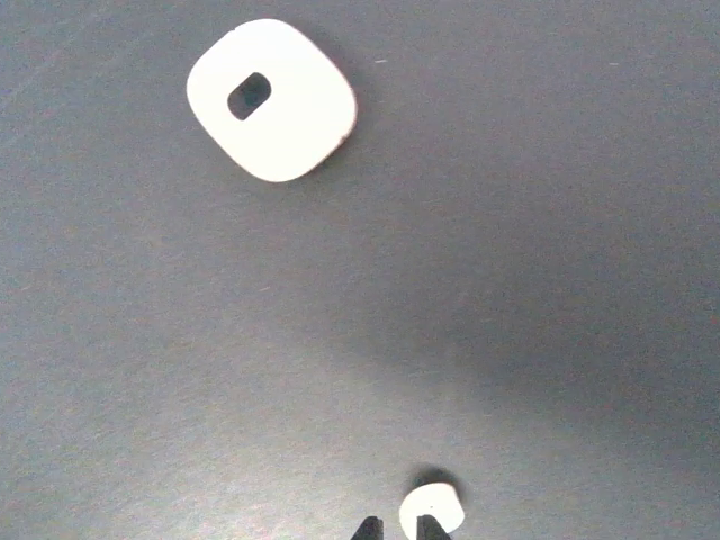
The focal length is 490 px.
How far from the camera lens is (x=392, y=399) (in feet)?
0.545

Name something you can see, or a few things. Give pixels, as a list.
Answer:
- earbud (432,507)

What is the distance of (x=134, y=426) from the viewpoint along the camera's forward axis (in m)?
0.173

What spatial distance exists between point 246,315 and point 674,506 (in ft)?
0.517

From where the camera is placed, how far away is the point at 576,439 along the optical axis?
6.24 inches

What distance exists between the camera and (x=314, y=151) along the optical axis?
16.6cm

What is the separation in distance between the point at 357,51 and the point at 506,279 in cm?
10.2

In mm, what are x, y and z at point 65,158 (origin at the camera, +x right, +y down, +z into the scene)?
(-111, -42, 189)

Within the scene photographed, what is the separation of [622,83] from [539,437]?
13.1 cm

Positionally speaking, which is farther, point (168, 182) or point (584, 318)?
point (168, 182)

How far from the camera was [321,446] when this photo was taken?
0.545 ft

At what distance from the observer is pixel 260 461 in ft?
0.549

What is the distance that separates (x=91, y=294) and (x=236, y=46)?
0.102m

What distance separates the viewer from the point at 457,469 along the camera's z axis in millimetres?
161

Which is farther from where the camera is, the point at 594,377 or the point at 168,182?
the point at 168,182

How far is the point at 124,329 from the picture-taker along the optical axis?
17.8 cm

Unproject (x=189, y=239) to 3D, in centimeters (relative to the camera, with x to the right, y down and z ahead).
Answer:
(-6.2, -1.1, 18.0)

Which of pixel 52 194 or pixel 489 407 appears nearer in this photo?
pixel 489 407
